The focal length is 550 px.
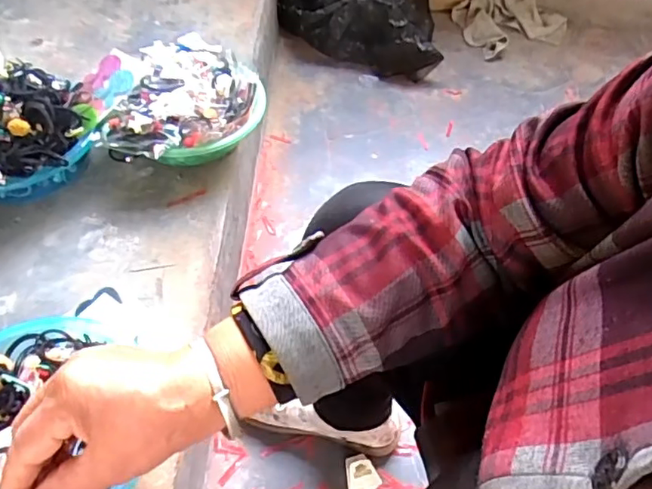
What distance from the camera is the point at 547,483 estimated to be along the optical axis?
0.218m

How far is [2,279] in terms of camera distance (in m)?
0.717

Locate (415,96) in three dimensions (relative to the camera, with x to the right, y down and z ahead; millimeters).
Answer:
(215, -354, 1279)

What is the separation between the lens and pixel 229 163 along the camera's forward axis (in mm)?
864

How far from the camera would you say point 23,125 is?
2.310ft

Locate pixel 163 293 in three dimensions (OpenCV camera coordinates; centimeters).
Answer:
(-20.4, 6.0, 71.3)

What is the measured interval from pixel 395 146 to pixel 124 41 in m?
0.583

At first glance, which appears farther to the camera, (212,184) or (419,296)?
(212,184)

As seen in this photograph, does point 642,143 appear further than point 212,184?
No

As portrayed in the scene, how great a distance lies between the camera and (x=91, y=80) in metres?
0.824

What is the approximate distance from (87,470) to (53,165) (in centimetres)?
54.9

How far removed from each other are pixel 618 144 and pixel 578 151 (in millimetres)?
30

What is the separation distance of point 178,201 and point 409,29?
2.422 feet

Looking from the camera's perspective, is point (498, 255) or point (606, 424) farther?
point (498, 255)

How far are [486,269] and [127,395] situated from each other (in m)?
0.219

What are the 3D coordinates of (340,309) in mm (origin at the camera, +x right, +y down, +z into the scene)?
(9, 37, 324)

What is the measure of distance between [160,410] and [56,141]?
552 millimetres

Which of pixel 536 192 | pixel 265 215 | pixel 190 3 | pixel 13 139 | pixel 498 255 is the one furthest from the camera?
pixel 190 3

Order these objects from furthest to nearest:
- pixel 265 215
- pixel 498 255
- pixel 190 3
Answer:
pixel 190 3, pixel 265 215, pixel 498 255

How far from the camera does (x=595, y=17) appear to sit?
154.5 cm

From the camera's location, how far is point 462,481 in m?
0.320

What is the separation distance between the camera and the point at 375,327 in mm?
327

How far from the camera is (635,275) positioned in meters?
0.226
